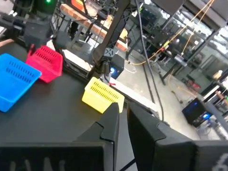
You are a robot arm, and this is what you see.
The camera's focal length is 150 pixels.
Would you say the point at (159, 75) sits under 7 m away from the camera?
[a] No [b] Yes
[b] Yes
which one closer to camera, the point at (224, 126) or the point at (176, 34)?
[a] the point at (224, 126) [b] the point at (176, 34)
[a] the point at (224, 126)
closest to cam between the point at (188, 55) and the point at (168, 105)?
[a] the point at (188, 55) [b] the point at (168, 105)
[b] the point at (168, 105)
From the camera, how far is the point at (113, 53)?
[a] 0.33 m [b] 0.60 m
[b] 0.60 m
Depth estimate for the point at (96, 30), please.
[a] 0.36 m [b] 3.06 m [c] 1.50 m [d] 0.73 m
[c] 1.50 m
